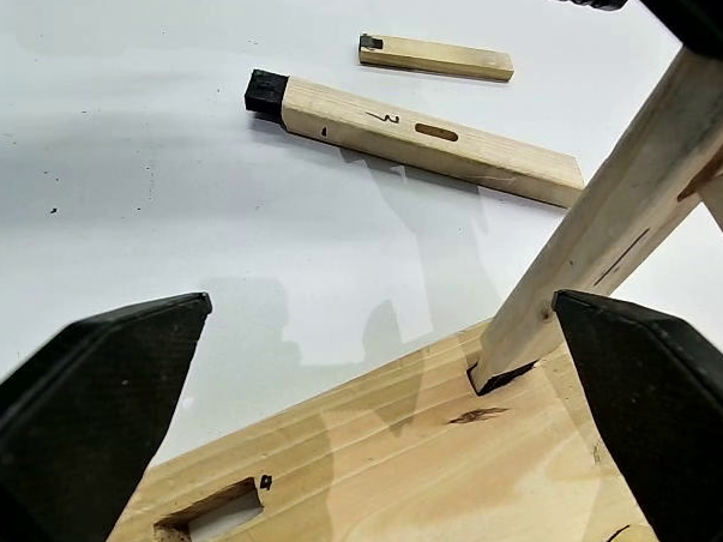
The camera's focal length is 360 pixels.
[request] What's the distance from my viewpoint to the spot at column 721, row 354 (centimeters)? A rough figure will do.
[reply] The camera is separated from the spot at column 721, row 354 by 6 centimetres.
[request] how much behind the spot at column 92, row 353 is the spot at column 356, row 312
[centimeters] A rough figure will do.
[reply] The camera's distance to the spot at column 356, row 312 is greater than its distance to the spot at column 92, row 353 by 14 centimetres.
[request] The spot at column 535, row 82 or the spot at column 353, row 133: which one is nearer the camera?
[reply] Measured from the camera, the closer of the spot at column 535, row 82 and the spot at column 353, row 133 is the spot at column 353, row 133.
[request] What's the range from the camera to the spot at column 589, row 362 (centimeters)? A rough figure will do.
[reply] The spot at column 589, row 362 sits 8 centimetres from the camera.
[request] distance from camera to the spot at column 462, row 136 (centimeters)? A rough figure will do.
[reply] The z-distance from the camera to the spot at column 462, row 136 is 25 centimetres.
